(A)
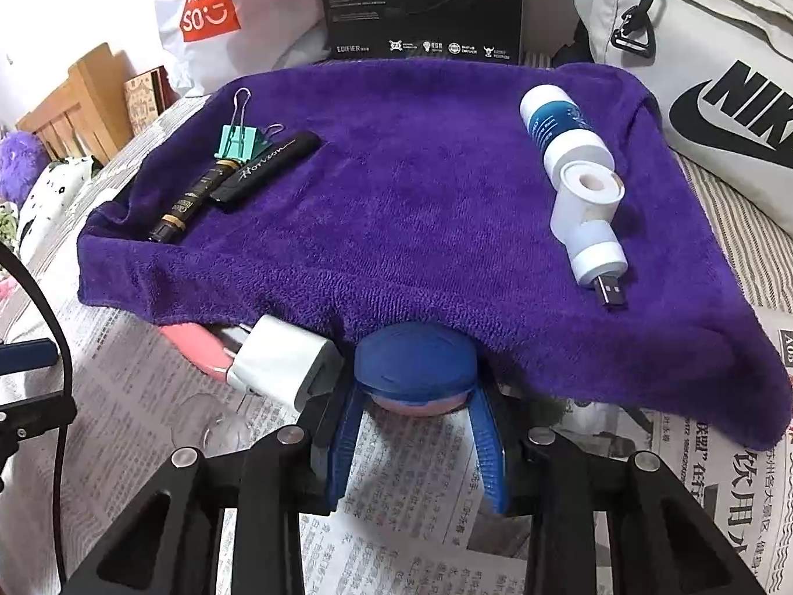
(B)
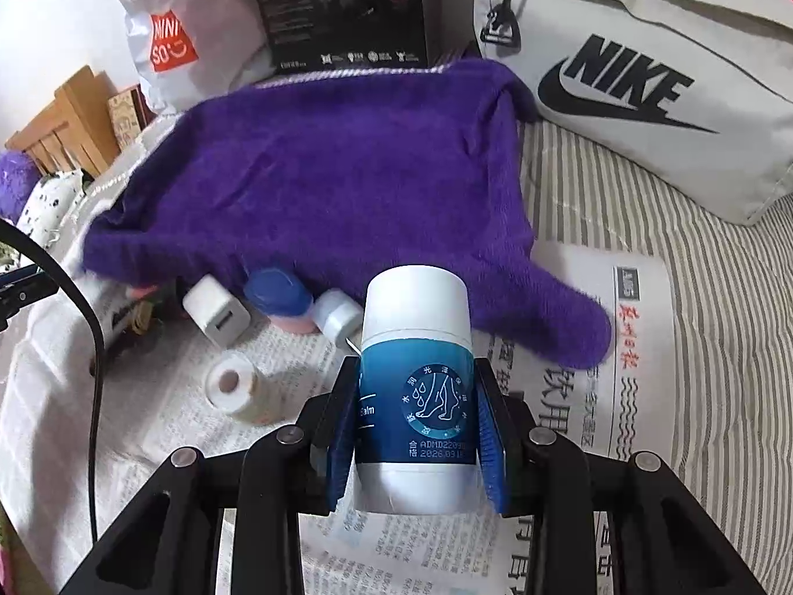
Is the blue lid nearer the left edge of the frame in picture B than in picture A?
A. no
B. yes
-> B
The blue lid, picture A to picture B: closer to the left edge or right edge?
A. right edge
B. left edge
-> B
